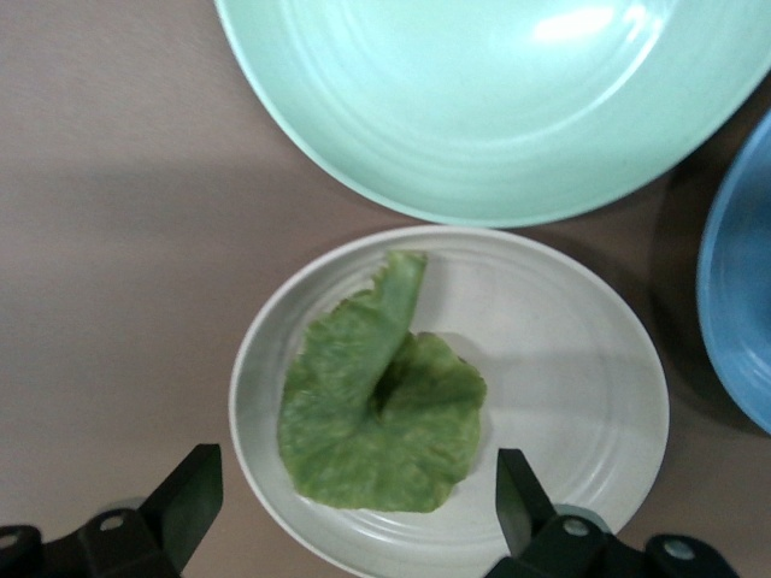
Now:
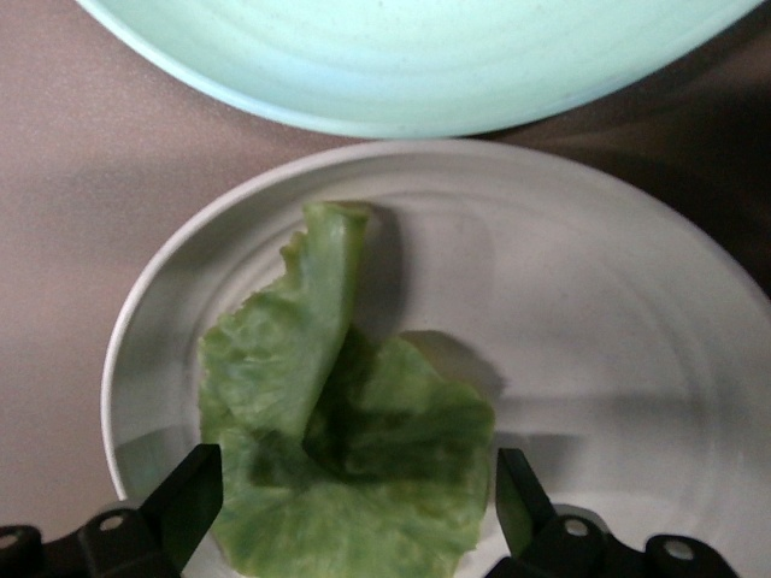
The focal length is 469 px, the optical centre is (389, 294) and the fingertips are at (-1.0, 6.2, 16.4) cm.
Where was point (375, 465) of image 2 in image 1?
[406, 418]
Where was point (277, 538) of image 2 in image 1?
[326, 470]
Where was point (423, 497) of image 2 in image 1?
[434, 442]
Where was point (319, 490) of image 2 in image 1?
[362, 436]
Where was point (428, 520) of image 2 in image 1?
[435, 458]
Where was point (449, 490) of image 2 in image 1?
[452, 438]
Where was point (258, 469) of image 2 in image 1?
[324, 418]
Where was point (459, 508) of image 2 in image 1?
[457, 450]
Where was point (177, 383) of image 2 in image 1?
[274, 356]
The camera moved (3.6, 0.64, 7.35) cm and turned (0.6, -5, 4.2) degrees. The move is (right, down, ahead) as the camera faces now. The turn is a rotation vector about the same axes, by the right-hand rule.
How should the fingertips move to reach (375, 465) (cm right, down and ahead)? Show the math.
Match in image 1: (406, 418)
Lens distortion: small
With the camera's turn undone = (406, 418) rotated by (-0.6, 5, -4.2) degrees = (457, 421)
Parallax in x = 457 - 375 = 82 px
Pixels from centre = 457 - 389 = 68 px
Depth = (focal length · move right - pixels from centre · move ahead) / parallax = (469 · 3.6 - 68 · 7.35) / 82 = (1688.4 - 499.8) / 82 = 1188.6 / 82 = 14.5 cm
Right of the camera = (x - centre x) · depth / focal length = (375 - 389) · 14.5 / 469 = -0.4 cm
Down from the camera = (y - centre y) · depth / focal length = (465 - 294) · 14.5 / 469 = 5.3 cm
Offset = (right, down, depth) - fingertips = (-0.4, 5.3, 14.5) - (-1.0, 6.2, 16.4) = (0.6, -0.9, -1.9) cm
Is that point where the fingertips would close? maybe
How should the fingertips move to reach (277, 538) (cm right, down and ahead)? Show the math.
Match in image 1: (326, 470)
Lens distortion: small
With the camera's turn undone = (326, 470) rotated by (-0.6, 5, -4.2) degrees = (380, 477)
Parallax in x = 380 - 277 = 103 px
Pixels from centre = 380 - 389 = -9 px
Depth = (focal length · move right - pixels from centre · move ahead) / parallax = (469 · 3.6 - (-9) · 7.35) / 103 = (1688.4 - (-66.15)) / 103 = 1754.55 / 103 = 17.0 cm
Right of the camera = (x - centre x) · depth / focal length = (277 - 389) · 17.0 / 469 = -4.1 cm
Down from the camera = (y - centre y) · depth / focal length = (538 - 294) · 17.0 / 469 = 8.8 cm
Offset = (right, down, depth) - fingertips = (-4.1, 8.8, 17.0) - (-1.0, 6.2, 16.4) = (-3.1, 2.6, 0.6) cm
Is that point where the fingertips would close? no
